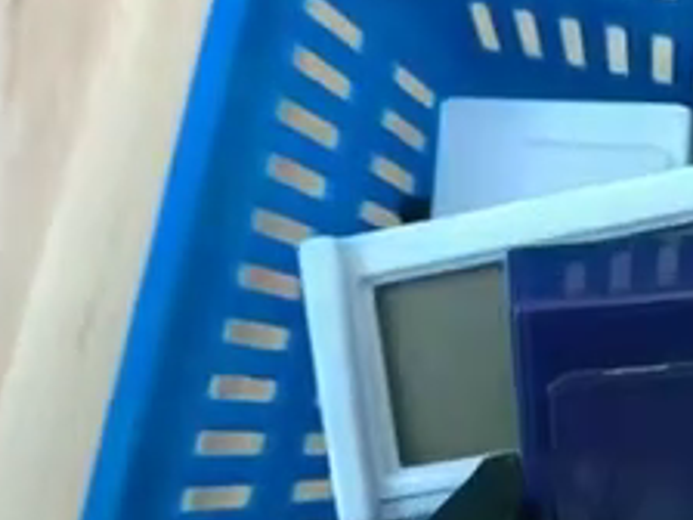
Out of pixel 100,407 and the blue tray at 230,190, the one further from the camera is pixel 100,407.
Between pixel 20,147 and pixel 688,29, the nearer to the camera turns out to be pixel 688,29.
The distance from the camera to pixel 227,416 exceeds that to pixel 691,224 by 2.0 centimetres.
